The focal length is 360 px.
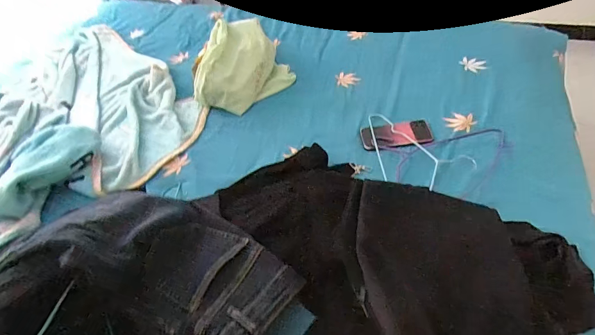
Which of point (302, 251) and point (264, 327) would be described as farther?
point (302, 251)

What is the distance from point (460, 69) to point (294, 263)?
2.458ft

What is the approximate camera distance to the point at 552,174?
2.433 ft

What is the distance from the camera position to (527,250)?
0.551 m

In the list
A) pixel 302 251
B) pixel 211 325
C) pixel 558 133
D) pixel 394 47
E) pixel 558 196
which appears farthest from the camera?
pixel 394 47

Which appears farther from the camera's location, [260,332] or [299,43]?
[299,43]

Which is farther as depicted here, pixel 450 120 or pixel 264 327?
pixel 450 120

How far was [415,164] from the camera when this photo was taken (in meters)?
0.775

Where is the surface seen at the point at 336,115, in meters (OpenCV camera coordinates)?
(0.101, -0.136, 0.942)

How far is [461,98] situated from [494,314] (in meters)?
0.577

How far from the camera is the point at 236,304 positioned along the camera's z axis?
54.2 centimetres

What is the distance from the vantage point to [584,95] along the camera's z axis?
4.865ft

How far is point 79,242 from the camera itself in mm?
519

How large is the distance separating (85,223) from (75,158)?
38.1 cm

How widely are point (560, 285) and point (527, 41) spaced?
772 mm

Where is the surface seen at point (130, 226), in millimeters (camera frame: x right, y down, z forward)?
(-272, 95, 589)

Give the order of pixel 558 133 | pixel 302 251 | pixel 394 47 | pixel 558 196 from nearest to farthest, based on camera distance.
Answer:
pixel 302 251
pixel 558 196
pixel 558 133
pixel 394 47

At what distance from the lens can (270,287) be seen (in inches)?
22.65

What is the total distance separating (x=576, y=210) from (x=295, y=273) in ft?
1.826

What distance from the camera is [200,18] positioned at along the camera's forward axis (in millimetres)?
1394

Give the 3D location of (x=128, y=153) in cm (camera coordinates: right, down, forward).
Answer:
(-42.0, -3.4, 89.9)

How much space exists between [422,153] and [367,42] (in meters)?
0.545

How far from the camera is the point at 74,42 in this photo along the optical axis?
1288 mm
